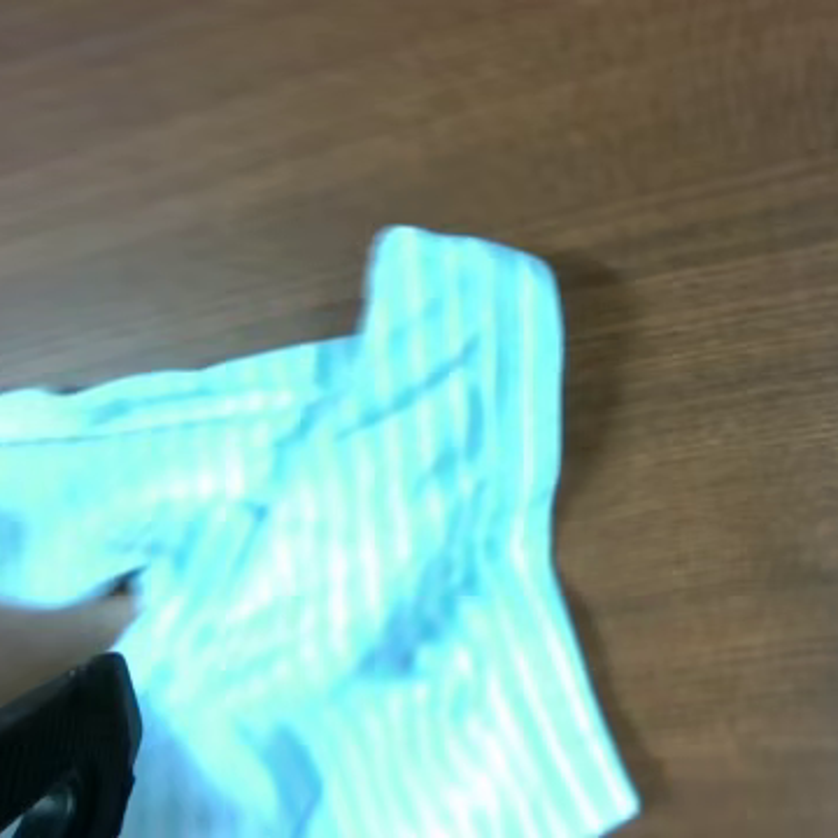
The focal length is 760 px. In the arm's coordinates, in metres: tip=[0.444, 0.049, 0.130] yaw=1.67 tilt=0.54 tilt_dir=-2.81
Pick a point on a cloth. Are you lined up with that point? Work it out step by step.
Cloth: pixel (308, 485)
Spot straight below the gripper: (580, 576)
Error right in the image: about -0.086 m
Error up in the image: about 0.028 m
Image right, in the arm's axes = (cos(yaw), sin(yaw)) = (cos(1.67), sin(1.67)) = (-0.099, 0.995)
Image up, in the arm's axes = (-sin(yaw), cos(yaw)) = (-0.995, -0.099)
Move = error right * image right + error up * image up = -0.086 * (-0.099, 0.995) + 0.028 * (-0.995, -0.099) = (-0.019, -0.088) m
Target = tip + move = (0.444, 0.049) + (-0.019, -0.088) = (0.425, -0.039) m
Distance to move = sqrt((-0.019)^2 + (-0.088)^2) = 0.090 m
Lined up (within 0.02 m)? 0.090 >= 0.02, so no
